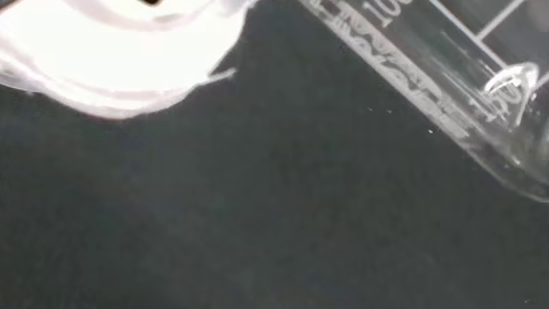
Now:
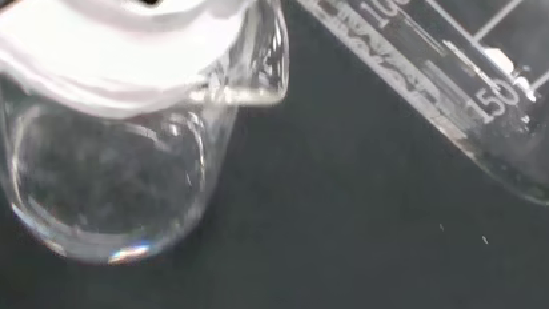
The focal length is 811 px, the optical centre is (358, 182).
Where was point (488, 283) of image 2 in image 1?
[429, 174]
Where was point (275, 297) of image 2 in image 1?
[212, 157]
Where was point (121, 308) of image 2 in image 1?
[43, 143]
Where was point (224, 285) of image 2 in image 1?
[159, 136]
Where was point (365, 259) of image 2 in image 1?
[311, 131]
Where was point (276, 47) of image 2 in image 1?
out of view
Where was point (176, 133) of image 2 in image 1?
out of view
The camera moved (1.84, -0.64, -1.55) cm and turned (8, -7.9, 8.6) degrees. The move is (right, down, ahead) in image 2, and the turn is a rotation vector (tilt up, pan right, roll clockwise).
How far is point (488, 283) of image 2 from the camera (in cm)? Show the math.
Match in image 1: (429, 174)
Lens distortion: small
Corrected for the turn = (429, 174) rotated by (-8, 7.9, -8.6) degrees = (551, 269)
Disparity in x = 551 - 488 = 63 px
Pixels from centre = 551 - 358 = 193 px
Depth = (focal length · move right - pixels from centre · move ahead) / disparity = (811 · 1.84 - 193 · (-1.55)) / 63 = (1492.24 - (-299.15)) / 63 = 1791.39 / 63 = 28.4 cm
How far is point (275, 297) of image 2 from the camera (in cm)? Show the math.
Match in image 1: (212, 157)
Lens distortion: small
Corrected for the turn = (212, 157) rotated by (-8, 7.9, -8.6) degrees = (331, 284)
Disparity in x = 331 - 275 = 56 px
Pixels from centre = 331 - 358 = -27 px
Depth = (focal length · move right - pixels from centre · move ahead) / disparity = (811 · 1.84 - (-27) · (-1.55)) / 56 = (1492.24 - 41.85) / 56 = 1450.39 / 56 = 25.9 cm
